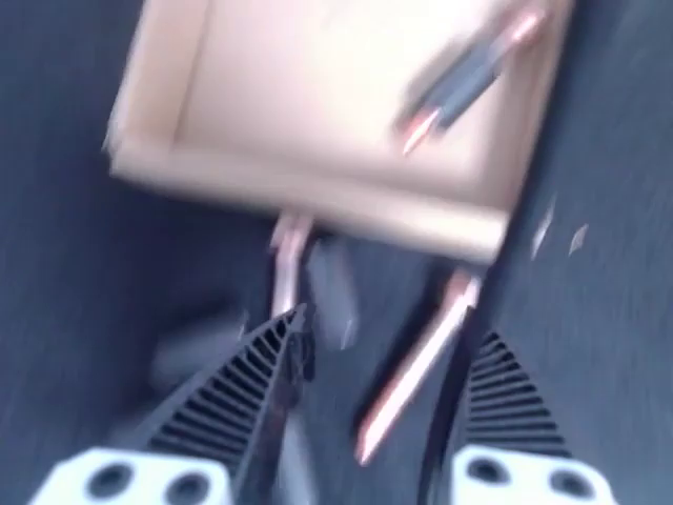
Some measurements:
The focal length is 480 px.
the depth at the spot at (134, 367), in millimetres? ~223 millimetres.
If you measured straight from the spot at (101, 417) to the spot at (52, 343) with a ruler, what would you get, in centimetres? ~4.2 centimetres.
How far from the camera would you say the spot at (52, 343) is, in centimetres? ~22.7 centimetres.
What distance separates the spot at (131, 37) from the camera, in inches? ~9.4 inches.
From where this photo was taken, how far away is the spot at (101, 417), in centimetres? ~22.1 centimetres.
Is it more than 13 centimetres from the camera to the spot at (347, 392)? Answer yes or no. Yes.
